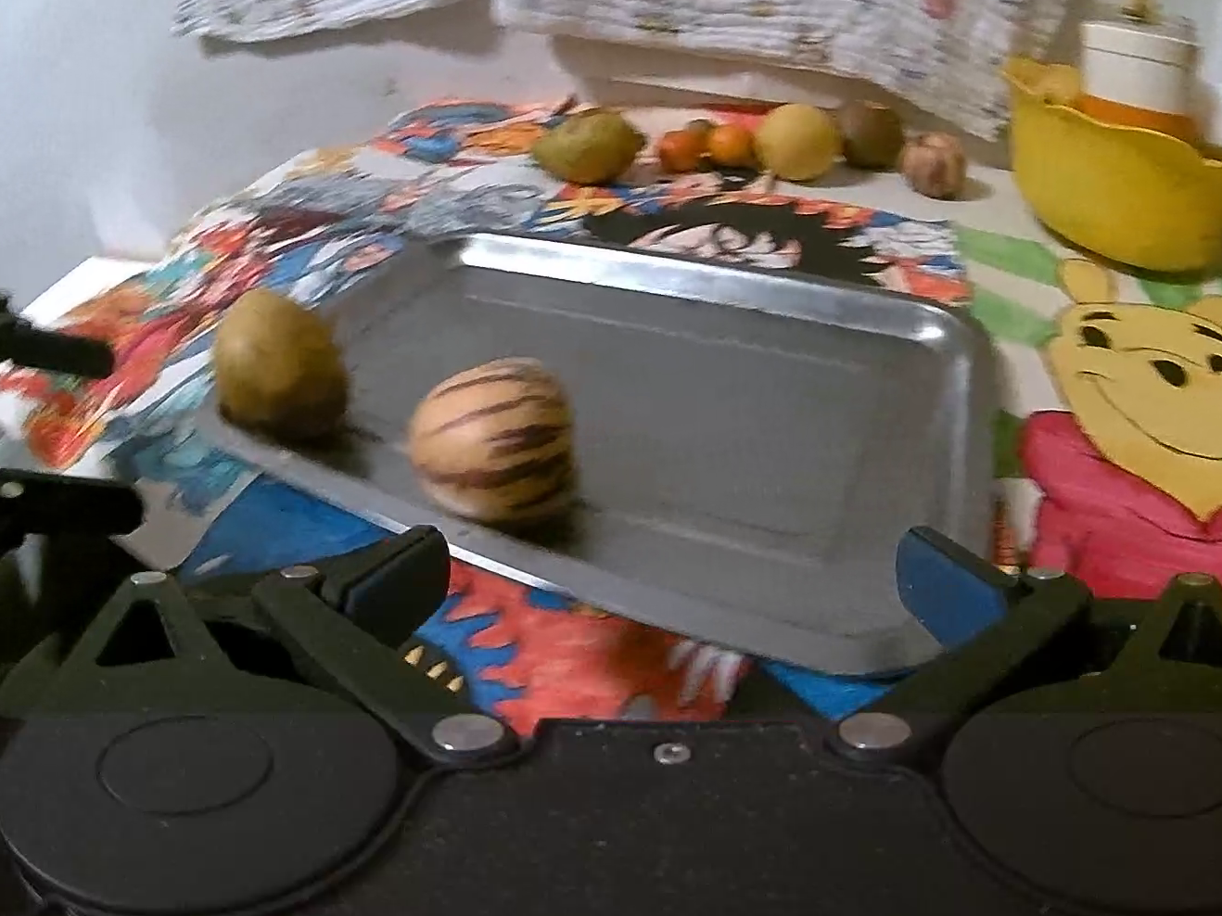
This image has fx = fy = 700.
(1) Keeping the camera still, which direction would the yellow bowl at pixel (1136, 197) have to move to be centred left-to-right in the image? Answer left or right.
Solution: left
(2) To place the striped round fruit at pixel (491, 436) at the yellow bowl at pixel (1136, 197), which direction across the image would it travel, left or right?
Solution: right
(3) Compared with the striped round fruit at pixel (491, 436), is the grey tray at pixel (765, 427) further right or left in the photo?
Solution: right
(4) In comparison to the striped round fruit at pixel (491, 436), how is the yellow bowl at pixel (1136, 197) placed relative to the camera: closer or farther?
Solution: farther
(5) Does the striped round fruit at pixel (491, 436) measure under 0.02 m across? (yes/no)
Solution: no
